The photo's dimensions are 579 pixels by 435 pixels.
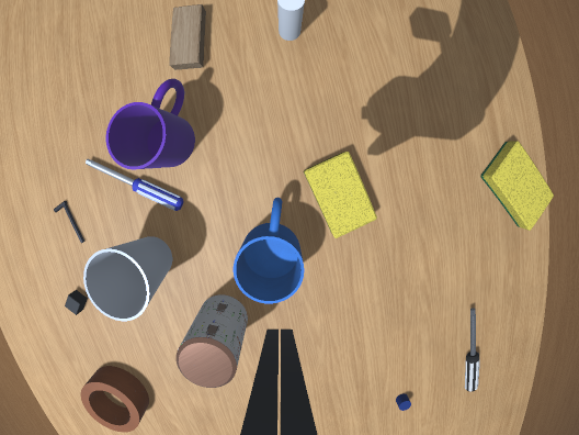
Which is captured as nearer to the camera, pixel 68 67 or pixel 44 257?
pixel 68 67

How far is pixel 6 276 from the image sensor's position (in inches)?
16.43

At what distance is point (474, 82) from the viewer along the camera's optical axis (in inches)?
15.07

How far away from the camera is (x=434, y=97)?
38.6 cm

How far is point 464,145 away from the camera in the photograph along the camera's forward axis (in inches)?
15.64

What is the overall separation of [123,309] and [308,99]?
33.0cm

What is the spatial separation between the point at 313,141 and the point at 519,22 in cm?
155.0

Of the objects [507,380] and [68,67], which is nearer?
[68,67]

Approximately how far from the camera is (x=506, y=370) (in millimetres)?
461

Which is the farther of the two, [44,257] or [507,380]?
[507,380]

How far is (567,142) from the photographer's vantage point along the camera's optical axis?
121.7cm

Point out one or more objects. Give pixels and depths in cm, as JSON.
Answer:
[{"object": "cup", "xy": [123, 278], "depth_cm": 37.2}, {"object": "cylinder", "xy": [290, 13], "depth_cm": 29.3}, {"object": "block", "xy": [188, 37], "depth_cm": 34.5}, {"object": "mug", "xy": [270, 261], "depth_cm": 41.4}, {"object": "screwdriver", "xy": [144, 188], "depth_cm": 38.1}, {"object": "sponge", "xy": [340, 194], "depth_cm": 37.6}]

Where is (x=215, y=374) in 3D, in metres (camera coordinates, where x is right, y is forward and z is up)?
(-0.077, 0.311, -0.163)

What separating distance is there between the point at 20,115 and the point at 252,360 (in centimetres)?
52.3

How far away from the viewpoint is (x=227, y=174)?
1.310 feet

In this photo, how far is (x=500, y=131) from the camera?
1.293 ft

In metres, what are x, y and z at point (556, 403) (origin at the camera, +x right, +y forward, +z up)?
(1.881, 1.499, -1.265)

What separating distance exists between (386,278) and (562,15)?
6.229 feet
